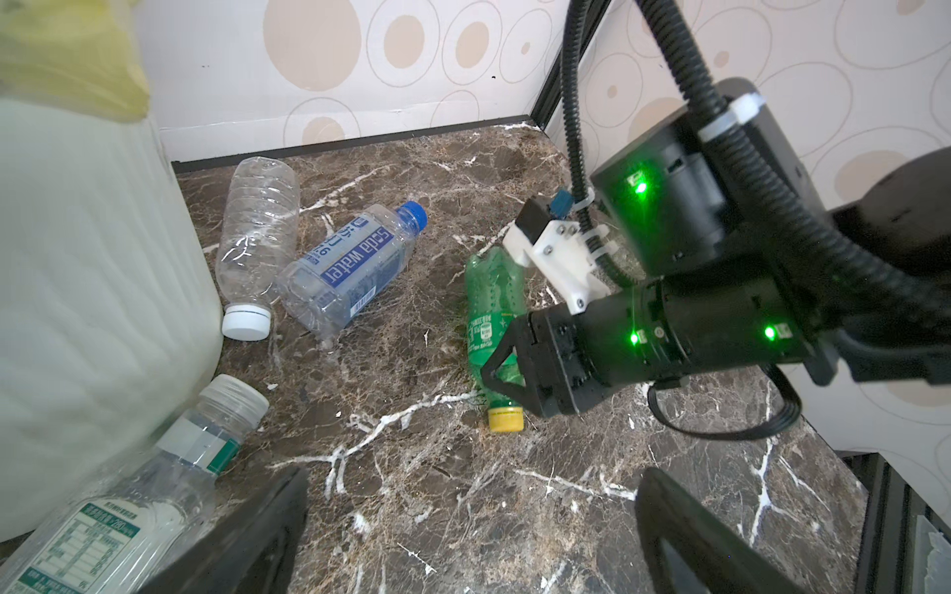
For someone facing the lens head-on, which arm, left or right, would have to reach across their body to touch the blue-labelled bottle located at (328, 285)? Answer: Left.
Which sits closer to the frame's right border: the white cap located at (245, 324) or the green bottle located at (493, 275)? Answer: The green bottle.
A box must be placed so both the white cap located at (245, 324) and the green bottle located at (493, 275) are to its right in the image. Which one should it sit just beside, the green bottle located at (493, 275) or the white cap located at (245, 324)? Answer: The white cap.
